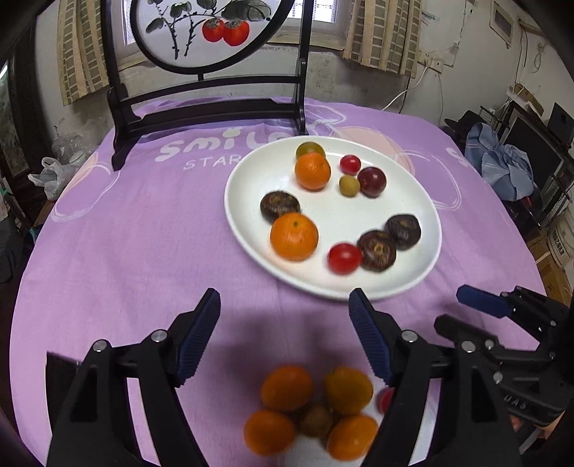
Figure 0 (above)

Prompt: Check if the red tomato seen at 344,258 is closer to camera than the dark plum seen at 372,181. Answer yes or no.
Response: yes

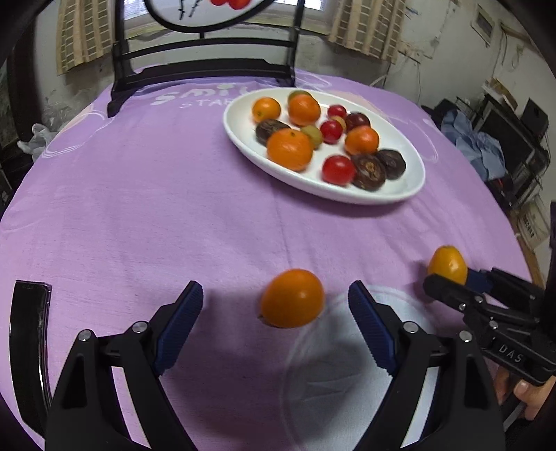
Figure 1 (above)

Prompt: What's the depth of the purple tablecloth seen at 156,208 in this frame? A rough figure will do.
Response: 162 millimetres

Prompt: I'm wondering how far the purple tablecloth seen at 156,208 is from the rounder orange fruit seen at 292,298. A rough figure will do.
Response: 133 millimetres

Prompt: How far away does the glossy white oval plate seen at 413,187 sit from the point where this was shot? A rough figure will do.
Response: 185 millimetres

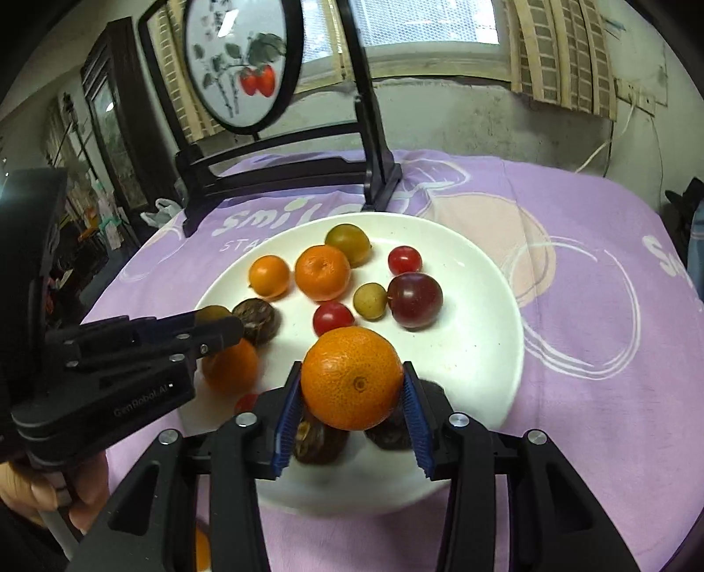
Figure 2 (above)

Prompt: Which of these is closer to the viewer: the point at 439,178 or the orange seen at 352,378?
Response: the orange seen at 352,378

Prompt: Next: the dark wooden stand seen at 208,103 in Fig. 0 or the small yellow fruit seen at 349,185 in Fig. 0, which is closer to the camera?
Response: the small yellow fruit

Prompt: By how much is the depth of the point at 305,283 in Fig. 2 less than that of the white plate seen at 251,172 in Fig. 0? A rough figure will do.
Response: 53 millimetres

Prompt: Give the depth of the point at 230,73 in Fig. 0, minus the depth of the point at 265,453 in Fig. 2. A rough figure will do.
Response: 676 millimetres

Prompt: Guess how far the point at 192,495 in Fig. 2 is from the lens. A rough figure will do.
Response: 53 millimetres

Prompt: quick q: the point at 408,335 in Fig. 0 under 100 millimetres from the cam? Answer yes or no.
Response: yes

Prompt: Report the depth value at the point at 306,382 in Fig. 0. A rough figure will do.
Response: 129 millimetres

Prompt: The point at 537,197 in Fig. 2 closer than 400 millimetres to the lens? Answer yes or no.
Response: yes

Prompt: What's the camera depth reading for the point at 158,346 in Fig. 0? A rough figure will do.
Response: 66 millimetres

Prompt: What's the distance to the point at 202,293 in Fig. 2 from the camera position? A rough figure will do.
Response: 274 millimetres

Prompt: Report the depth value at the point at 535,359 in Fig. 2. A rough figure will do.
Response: 152 millimetres

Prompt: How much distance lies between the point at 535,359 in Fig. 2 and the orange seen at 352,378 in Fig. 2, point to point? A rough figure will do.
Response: 138 millimetres

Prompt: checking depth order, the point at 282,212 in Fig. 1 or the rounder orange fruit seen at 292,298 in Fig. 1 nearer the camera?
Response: the rounder orange fruit seen at 292,298 in Fig. 1

